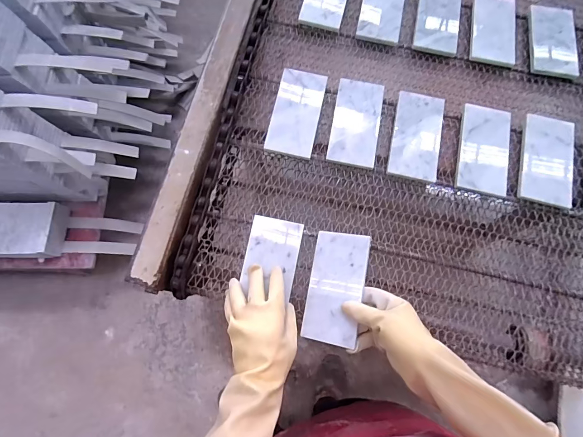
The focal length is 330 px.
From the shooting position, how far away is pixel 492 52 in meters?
0.615

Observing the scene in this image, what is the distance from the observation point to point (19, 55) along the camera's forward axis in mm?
872

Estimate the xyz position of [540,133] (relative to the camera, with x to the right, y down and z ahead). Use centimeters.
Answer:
(42.9, -14.6, 56.1)

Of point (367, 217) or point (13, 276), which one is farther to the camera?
point (13, 276)

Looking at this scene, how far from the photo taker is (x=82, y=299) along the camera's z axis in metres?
1.176

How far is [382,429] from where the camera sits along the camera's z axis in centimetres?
45.5

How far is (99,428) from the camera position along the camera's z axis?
1053 millimetres

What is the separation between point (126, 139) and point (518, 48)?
4.003 feet

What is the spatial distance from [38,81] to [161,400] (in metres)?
1.058

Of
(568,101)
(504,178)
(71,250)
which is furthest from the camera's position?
(71,250)

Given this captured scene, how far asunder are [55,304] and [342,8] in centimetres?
129.5

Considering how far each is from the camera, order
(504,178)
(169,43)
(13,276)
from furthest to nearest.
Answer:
(169,43) > (13,276) > (504,178)

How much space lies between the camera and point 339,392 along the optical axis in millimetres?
1062

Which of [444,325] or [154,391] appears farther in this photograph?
[154,391]

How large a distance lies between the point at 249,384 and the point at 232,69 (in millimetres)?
515

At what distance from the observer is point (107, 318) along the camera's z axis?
1167 millimetres

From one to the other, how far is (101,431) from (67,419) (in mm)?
121

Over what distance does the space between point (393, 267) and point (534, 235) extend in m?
0.240

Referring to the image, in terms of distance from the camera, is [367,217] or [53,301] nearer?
[367,217]

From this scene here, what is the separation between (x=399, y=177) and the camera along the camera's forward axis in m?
0.530

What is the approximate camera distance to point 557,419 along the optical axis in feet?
3.483

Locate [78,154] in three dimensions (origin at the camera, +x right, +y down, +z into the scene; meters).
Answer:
(-0.566, -0.169, 0.862)

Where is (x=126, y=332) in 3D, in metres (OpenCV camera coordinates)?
(-0.588, 0.405, 1.156)
